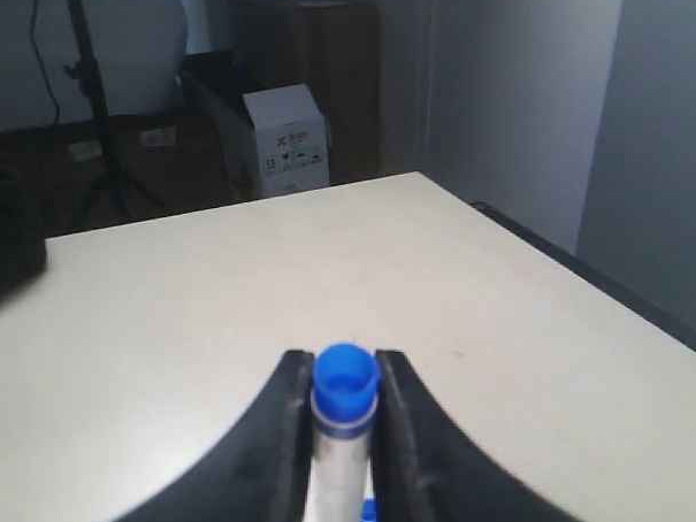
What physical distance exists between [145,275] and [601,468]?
0.492 m

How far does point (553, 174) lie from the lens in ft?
3.630

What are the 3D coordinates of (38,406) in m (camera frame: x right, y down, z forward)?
(-0.253, 0.119, 0.473)

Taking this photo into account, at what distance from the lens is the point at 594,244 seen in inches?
40.91

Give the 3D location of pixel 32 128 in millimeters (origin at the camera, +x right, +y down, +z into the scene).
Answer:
(-844, -357, 1520)

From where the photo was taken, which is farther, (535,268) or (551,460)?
(535,268)

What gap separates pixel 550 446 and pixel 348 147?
4.903 feet

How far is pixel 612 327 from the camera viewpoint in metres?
0.557

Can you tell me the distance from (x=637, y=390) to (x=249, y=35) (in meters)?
1.754

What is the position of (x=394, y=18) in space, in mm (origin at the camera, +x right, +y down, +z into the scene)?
(133, -699, 1619)

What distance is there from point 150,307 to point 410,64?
1.221 m

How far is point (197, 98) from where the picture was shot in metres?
1.860

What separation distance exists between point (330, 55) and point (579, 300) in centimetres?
127.9

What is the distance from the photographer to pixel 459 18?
1312 millimetres

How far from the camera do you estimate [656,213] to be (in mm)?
892

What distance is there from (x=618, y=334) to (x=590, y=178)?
54.0cm

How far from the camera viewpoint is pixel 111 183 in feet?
5.060

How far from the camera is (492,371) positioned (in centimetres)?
50.2

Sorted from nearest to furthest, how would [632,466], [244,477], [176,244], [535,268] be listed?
[244,477] → [632,466] → [535,268] → [176,244]

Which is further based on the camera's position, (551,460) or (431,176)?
(431,176)

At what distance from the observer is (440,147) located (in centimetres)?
152.6

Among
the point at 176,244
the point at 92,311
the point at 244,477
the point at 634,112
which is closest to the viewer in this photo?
the point at 244,477

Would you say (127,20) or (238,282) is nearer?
(238,282)
